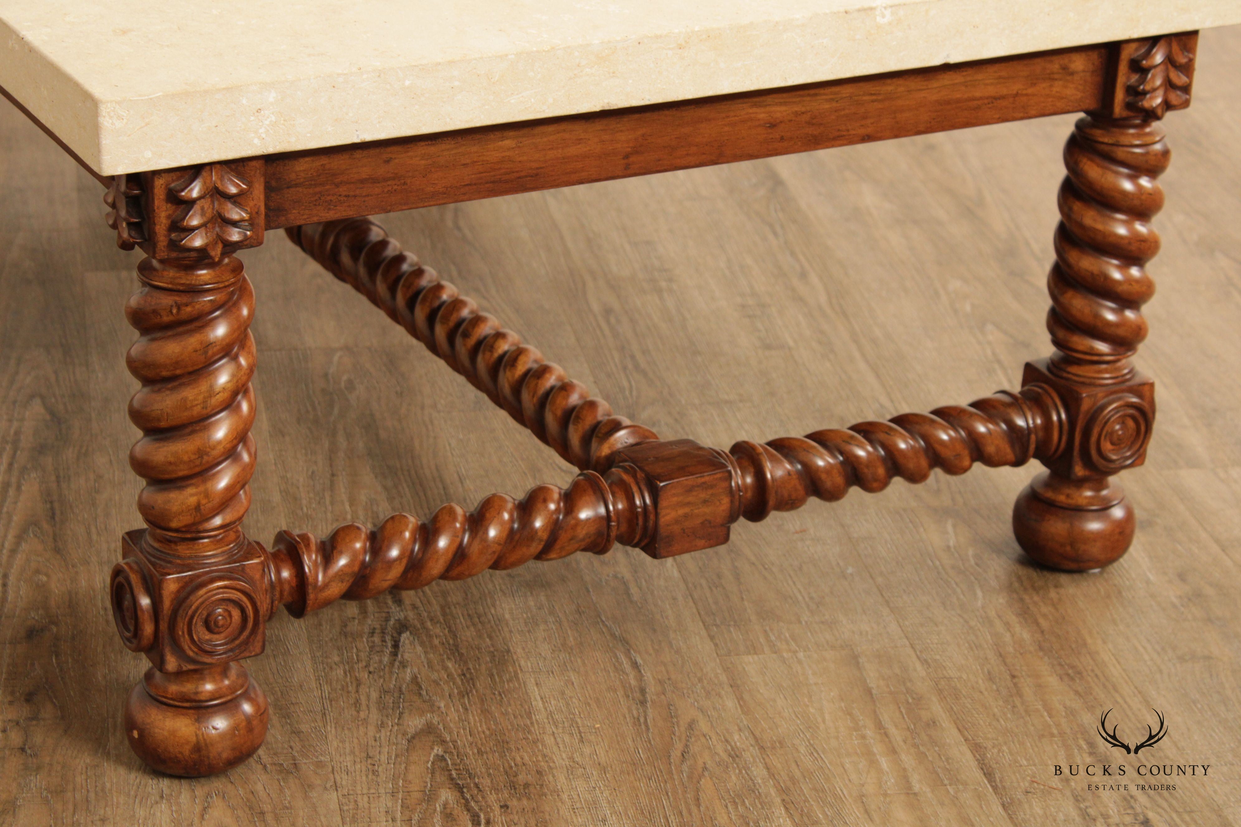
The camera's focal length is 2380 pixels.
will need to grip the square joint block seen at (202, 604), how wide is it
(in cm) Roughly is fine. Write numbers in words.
eleven centimetres

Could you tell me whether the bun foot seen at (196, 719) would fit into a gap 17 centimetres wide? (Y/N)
Y

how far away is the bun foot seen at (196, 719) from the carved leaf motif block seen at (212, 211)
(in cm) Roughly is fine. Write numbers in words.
forty centimetres

